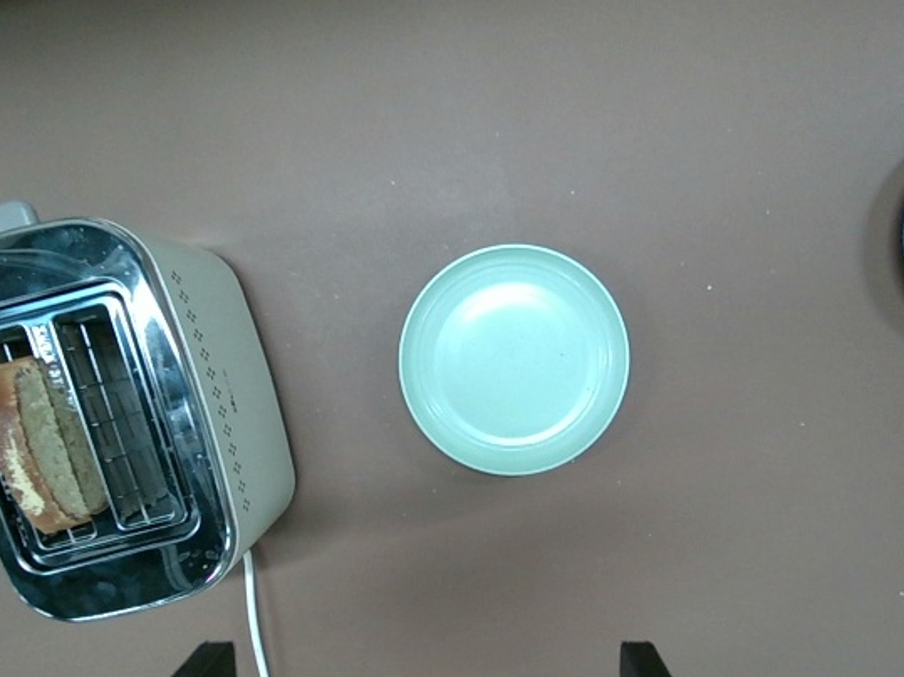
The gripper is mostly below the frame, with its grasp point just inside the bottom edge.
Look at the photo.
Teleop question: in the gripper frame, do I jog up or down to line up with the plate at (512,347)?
In the gripper's frame, pointing straight at the plate at (512,347) requires the gripper to move up.
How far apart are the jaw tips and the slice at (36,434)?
The distance from the fingertips to the slice at (36,434) is 313 mm.
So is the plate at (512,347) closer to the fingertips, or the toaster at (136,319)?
The hand is nearer to either the plate at (512,347) or the toaster, and that one is the toaster.
